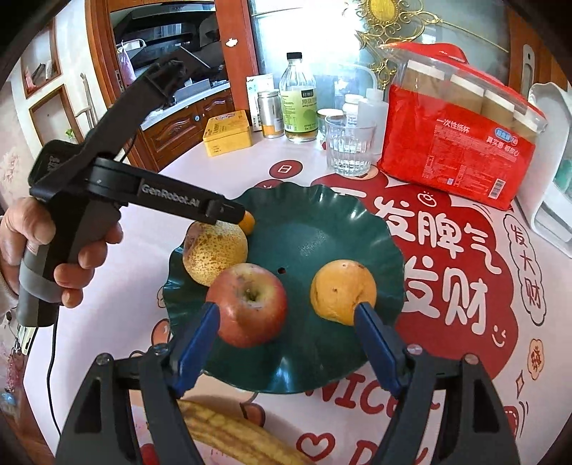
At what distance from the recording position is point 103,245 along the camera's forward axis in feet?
0.373

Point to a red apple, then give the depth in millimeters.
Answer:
(249, 303), 146 millimeters

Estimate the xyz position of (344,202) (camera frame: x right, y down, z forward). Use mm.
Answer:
(68, -52, 251)

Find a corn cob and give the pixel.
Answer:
[236, 436]

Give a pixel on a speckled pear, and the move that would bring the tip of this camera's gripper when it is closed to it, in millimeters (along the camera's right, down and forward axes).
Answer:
[215, 252], offset (-63, -31, 52)

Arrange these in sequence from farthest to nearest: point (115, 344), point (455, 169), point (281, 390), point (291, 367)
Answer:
point (455, 169), point (115, 344), point (291, 367), point (281, 390)

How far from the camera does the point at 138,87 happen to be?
7.6 cm

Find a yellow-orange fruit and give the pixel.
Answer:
(343, 289)

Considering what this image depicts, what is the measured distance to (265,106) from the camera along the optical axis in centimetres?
40.1

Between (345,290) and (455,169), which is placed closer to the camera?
(345,290)

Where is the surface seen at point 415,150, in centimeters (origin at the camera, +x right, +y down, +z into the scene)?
(18.9, -14.1, 26.0)

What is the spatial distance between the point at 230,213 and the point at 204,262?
49mm

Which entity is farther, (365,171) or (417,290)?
(365,171)

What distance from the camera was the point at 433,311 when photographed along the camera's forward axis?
178 millimetres

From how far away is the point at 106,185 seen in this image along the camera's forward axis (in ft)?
0.260

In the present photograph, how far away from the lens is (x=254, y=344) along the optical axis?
0.488 feet

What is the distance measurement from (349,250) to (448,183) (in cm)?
22.4

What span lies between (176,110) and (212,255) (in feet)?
4.418

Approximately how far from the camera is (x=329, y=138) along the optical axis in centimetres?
30.6

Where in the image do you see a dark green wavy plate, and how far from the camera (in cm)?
(314, 229), 25.1 cm

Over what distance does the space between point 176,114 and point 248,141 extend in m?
1.045

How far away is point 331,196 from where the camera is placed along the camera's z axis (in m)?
0.260
